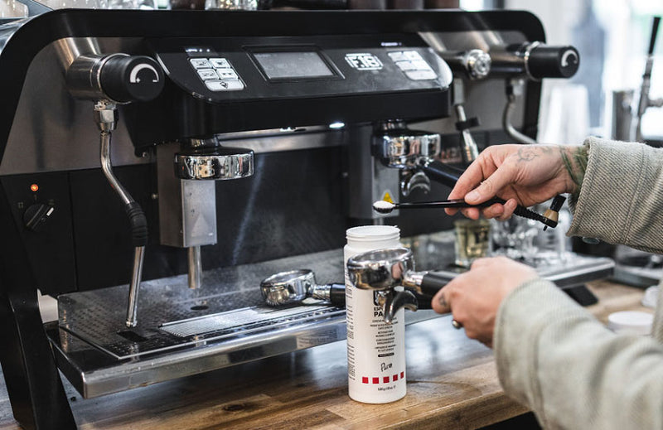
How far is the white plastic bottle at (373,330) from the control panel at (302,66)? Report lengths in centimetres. 33.1 cm.
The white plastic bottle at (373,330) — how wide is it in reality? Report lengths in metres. 0.061 m.
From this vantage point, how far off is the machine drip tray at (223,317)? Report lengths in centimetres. 152.4 cm.
